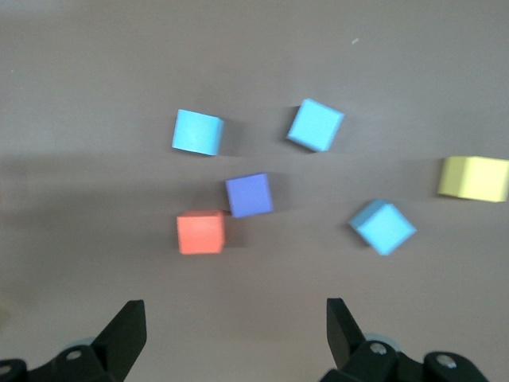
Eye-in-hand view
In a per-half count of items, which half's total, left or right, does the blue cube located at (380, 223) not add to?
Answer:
left
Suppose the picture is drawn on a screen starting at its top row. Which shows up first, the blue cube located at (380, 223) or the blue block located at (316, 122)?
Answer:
the blue block
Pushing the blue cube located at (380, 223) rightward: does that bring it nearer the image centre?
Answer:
no
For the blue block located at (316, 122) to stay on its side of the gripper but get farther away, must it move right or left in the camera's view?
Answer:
right
